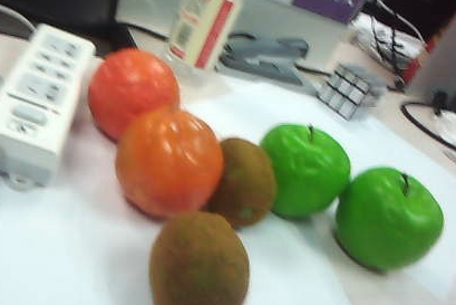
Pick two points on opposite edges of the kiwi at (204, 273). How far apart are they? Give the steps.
Physical span ~ 5.6 cm
Edges: (149, 273), (249, 273)
Span in the image = 249 - 149 = 100 px
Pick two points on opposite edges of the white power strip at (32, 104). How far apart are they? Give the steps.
Physical span ~ 5.6 cm
Edges: (0, 88), (71, 123)
Span in the image = sqrt((71 - 0)**2 + (123 - 88)**2) = 79 px
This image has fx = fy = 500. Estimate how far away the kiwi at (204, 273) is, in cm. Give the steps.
Depth = focal length * physical span / span in the image = 500 * 5.6 / 100 = 28.0 cm
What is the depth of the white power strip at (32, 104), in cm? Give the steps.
Depth = focal length * physical span / span in the image = 500 * 5.6 / 79 = 35.4 cm
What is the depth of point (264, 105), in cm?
63.2
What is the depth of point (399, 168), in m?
0.635
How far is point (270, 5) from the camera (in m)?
0.747
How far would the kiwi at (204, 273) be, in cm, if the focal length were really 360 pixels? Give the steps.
Depth = focal length * physical span / span in the image = 360 * 5.6 / 100 = 20.2 cm
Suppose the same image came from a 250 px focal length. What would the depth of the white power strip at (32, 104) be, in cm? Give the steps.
Depth = focal length * physical span / span in the image = 250 * 5.6 / 79 = 17.7 cm
